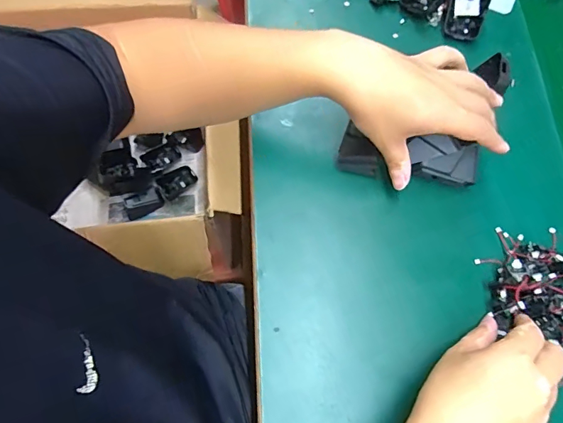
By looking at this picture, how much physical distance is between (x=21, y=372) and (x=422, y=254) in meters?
0.340

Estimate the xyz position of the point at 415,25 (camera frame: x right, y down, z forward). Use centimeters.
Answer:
(16.2, -22.4, 50.3)

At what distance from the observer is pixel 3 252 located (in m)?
0.243

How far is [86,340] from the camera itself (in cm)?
28.9

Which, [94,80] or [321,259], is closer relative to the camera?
[94,80]

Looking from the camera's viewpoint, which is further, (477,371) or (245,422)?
(245,422)

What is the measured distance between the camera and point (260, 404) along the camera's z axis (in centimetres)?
38.5

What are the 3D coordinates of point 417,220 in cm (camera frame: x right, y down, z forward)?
(14.1, 0.9, 43.9)

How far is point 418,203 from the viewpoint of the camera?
44.4 cm

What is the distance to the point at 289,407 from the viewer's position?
38.3cm

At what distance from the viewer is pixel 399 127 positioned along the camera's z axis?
36.1 cm

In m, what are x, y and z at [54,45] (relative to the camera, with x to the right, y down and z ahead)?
(-0.165, -0.121, 0.316)

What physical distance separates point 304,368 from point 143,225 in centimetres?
29.0

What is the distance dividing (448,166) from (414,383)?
0.676 feet

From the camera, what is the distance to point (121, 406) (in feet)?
1.038

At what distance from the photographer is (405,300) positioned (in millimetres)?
404

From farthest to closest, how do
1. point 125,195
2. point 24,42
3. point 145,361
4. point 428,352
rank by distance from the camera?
1. point 125,195
2. point 428,352
3. point 145,361
4. point 24,42

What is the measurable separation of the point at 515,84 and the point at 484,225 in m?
0.182

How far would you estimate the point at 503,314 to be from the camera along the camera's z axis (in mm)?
397

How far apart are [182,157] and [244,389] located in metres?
0.473

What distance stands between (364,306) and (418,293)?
54 mm

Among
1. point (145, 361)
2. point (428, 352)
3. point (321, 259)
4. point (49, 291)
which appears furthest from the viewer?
point (321, 259)

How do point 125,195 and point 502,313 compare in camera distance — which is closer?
point 502,313
